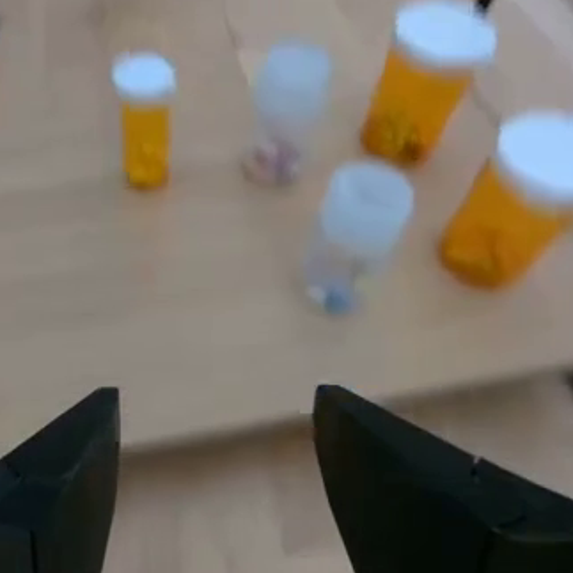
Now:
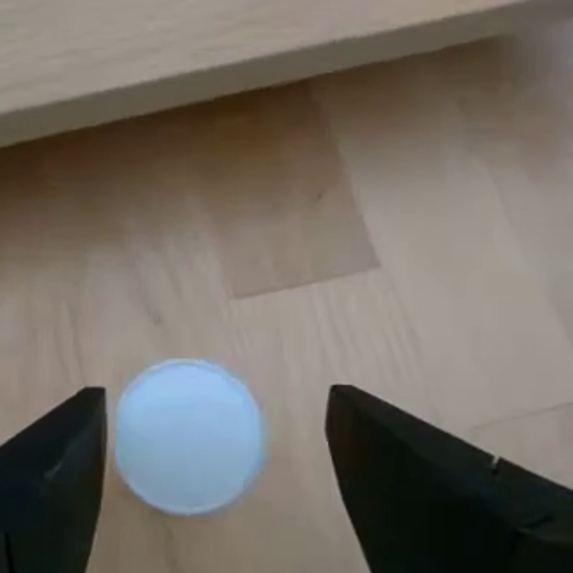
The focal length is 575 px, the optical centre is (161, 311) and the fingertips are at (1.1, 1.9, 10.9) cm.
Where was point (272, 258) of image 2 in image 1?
[318, 527]
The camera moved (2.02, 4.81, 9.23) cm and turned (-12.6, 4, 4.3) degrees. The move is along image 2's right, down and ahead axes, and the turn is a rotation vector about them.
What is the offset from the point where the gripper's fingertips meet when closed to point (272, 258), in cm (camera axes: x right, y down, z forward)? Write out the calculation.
Match in image 1: (318, 527)
Lens distortion: small
With the camera's turn undone = (318, 527) rotated by (12.6, -4, -4.3) degrees = (279, 380)
Shift in y = 380 - 258 = 122 px
Pixels from centre = 380 - 311 = 69 px
Depth = (focal length * move down - pixels from centre * move ahead) / shift = (575 * 4.81 - 69 * 9.23) / 122 = (2765.75 - 636.87) / 122 = 2128.88 / 122 = 17.4 cm
Right of the camera = (x - centre x) * depth / focal length = (272 - 161) * 17.4 / 575 = 3.4 cm
Down from the camera = (y - centre y) * depth / focal length = (258 - 311) * 17.4 / 575 = -1.6 cm
From the fingertips = (right, down, depth) - fingertips = (3.4, -1.6, 17.4) - (1.1, 1.9, 10.9) = (2.3, -3.5, 6.5) cm
Would the fingertips close on that exact spot? no
